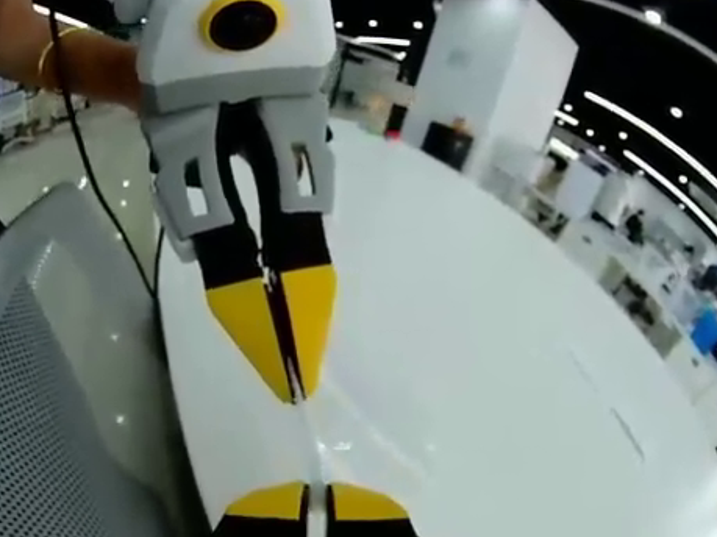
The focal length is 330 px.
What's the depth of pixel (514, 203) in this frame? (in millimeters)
2525 mm.

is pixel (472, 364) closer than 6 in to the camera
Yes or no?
No.

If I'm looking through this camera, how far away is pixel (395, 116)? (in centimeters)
327.3 cm.

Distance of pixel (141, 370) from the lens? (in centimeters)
22.8 cm.

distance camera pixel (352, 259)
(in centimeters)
48.4 cm.

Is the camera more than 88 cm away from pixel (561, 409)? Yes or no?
No.

